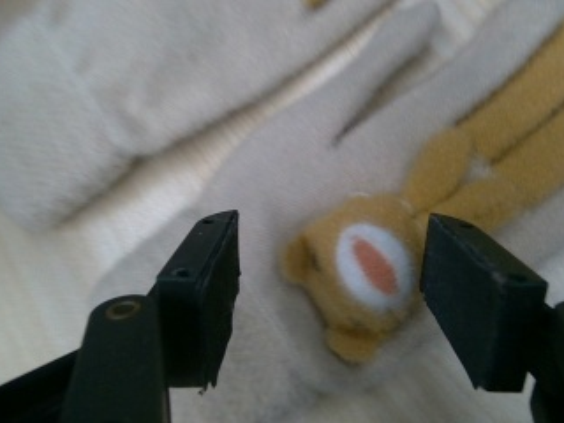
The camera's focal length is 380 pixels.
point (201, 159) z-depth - 0.153 meters
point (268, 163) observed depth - 0.146 meters
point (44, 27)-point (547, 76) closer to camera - point (547, 76)
